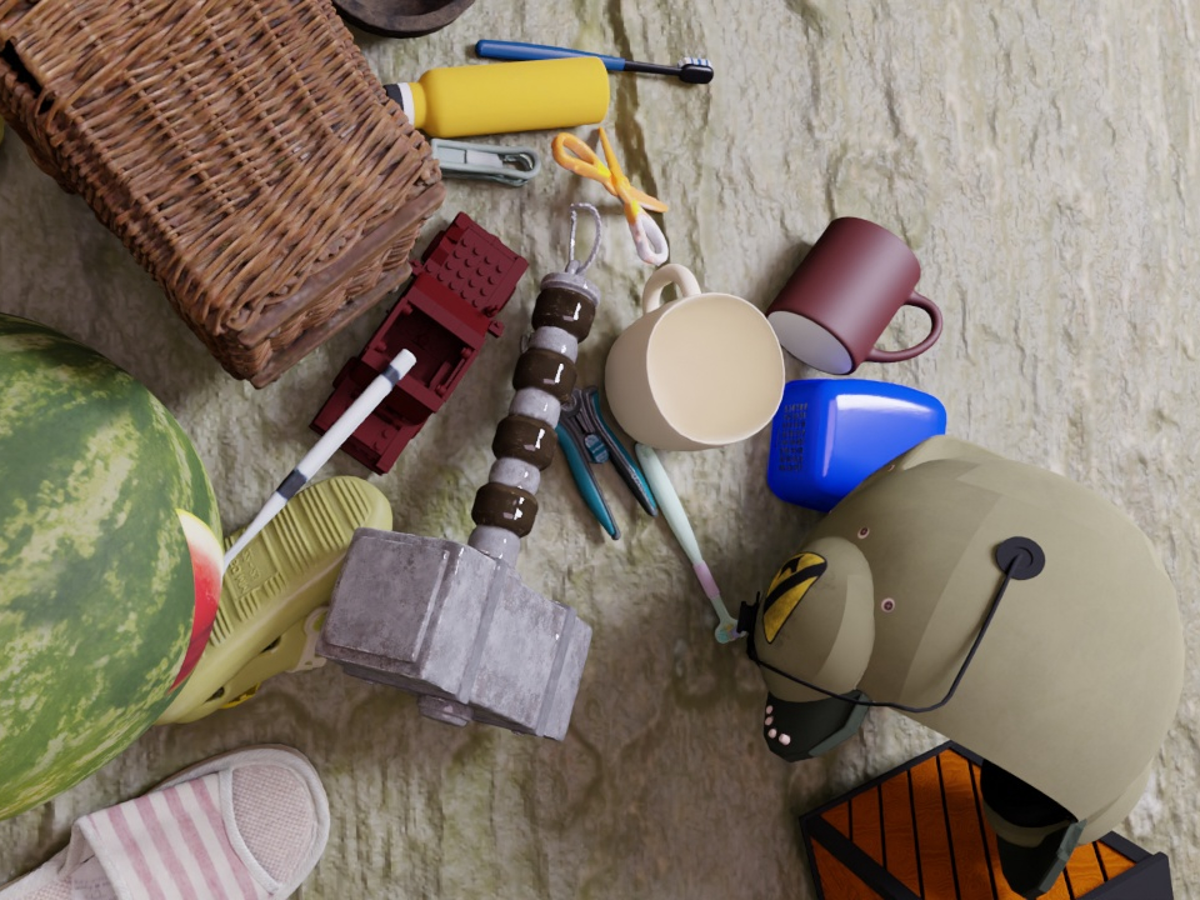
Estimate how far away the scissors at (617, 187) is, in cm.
74.4
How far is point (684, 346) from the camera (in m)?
0.694
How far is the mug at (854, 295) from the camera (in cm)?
78.7
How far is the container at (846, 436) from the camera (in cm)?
80.1
